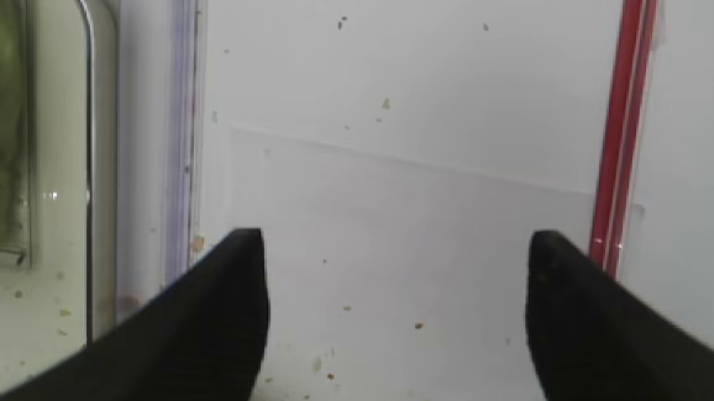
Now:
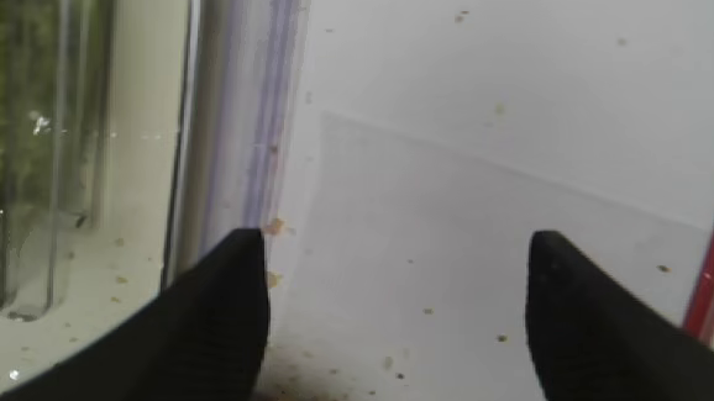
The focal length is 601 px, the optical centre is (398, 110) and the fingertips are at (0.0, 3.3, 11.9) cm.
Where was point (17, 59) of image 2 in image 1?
out of view
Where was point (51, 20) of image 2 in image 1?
out of view
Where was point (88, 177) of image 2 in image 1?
[24, 217]
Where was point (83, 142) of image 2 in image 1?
[14, 184]
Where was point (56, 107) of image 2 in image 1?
out of view
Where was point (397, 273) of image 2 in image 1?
[317, 275]
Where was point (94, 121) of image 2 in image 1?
[24, 163]
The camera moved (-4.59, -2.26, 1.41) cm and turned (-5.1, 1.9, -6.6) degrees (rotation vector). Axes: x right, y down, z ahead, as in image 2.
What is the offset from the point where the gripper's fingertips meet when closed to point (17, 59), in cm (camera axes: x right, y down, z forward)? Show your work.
Match in image 1: out of view, so can't triangulate
Depth by eye ≈ 18.5 cm
Right of the camera = (x - centre x) · depth / focal length = (17 - 398) · 18.5 / 601 = -11.7 cm
Down from the camera = (y - centre y) · depth / focal length = (59 - 110) · 18.5 / 601 = -1.6 cm
Offset = (right, down, depth) - fingertips = (-11.7, -1.6, 18.5) - (0.0, 3.3, 11.9) = (-11.7, -4.9, 6.6) cm
Between the fingers? no
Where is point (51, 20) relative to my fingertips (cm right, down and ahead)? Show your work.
Match in image 1: out of view, so can't triangulate
Depth by eye ≈ 18.6 cm
Right of the camera = (x - centre x) · depth / focal length = (51 - 398) · 18.6 / 601 = -10.7 cm
Down from the camera = (y - centre y) · depth / focal length = (20 - 110) · 18.6 / 601 = -2.8 cm
Offset = (right, down, depth) - fingertips = (-10.7, -2.8, 18.6) - (0.0, 3.3, 11.9) = (-10.7, -6.1, 6.7) cm
Between the fingers? no
